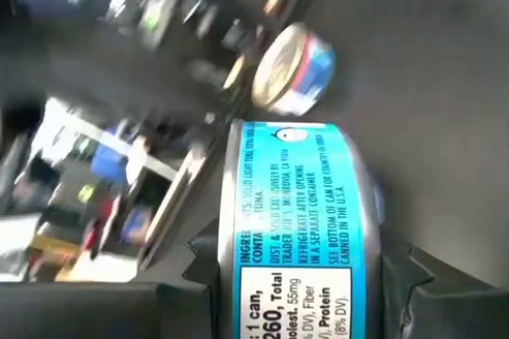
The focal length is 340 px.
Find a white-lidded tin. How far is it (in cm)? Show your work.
Location: (295, 66)
Endpoints: (270, 111), (317, 36)
Apparent span = √((317 − 270)² + (111 − 36)²) = 89 px
Physical span ≈ 8.6 cm
Distance from the camera = focal length × physical span / apparent span = 340 × 8.6 / 89 = 32.9 cm
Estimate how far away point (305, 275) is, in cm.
6.8
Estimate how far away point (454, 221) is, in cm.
17.8
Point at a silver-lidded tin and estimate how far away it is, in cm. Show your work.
Location: (297, 255)
Endpoints: (220, 229), (377, 229)
Apparent span = 377 − 220 = 157 px
Physical span ≈ 3.4 cm
Distance from the camera = focal length × physical span / apparent span = 340 × 3.4 / 157 = 7.4 cm
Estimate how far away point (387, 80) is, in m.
0.260
